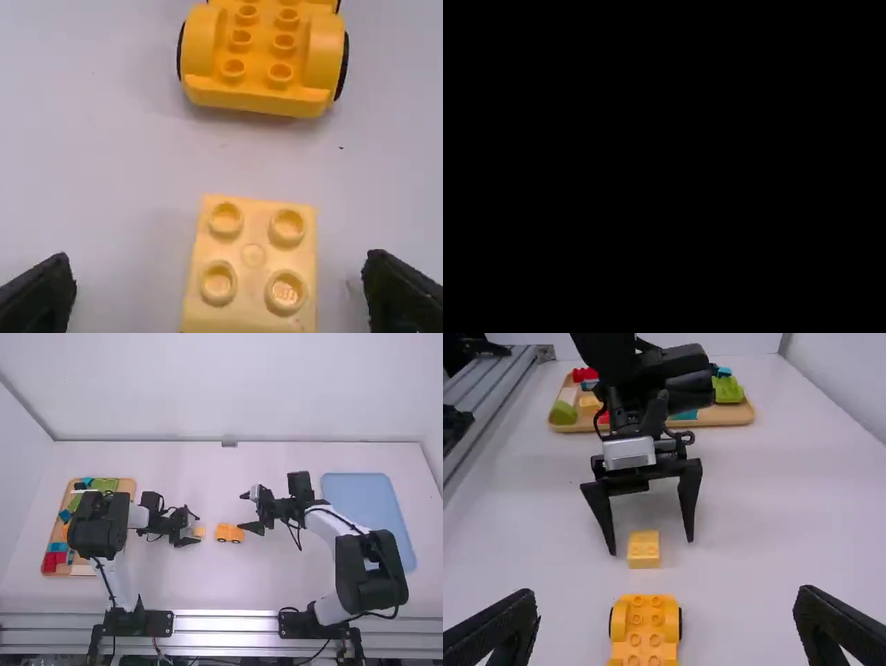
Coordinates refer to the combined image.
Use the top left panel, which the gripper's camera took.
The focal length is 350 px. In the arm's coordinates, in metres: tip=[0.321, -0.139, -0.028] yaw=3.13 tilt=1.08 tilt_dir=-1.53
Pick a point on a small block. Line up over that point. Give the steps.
Small block: at (253, 257)
Spot straight below the gripper: (219, 272)
Error right in the image ≈ 0.010 m
Error up in the image ≈ 0.001 m
Image right, in the arm's axes = (cos(yaw), sin(yaw)) = (cos(3.13), sin(3.13)) = (-1.000, 0.012)
Image up, in the arm's axes = (-sin(yaw), cos(yaw)) = (-0.012, -1.000)
Move = error right * image right + error up * image up = 0.010 * (-1.000, 0.012) + 0.001 * (-0.012, -1.000) = (-0.010, -0.001) m
Target = tip + move = (0.321, -0.139) + (-0.010, -0.001) = (0.311, -0.140) m
Length of the move = sqrt((-0.010)^2 + (-0.001)^2) = 0.010 m
Lined up already (within 0.02 m)? 0.010 < 0.02, so yes
